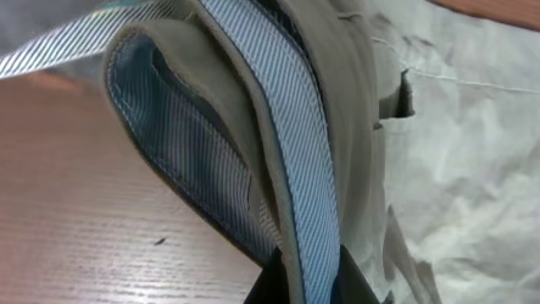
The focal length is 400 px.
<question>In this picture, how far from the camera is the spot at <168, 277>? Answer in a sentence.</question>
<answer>It's 0.27 metres away.</answer>
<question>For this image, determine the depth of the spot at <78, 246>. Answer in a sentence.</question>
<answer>It's 0.26 metres away.</answer>
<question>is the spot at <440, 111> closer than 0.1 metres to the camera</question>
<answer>no</answer>
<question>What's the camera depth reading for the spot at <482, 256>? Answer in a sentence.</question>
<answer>It's about 0.30 metres away.</answer>
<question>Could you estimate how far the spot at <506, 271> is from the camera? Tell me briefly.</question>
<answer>0.31 metres or so.</answer>
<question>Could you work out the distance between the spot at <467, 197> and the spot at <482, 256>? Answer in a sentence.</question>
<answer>It comes to 0.05 metres.</answer>
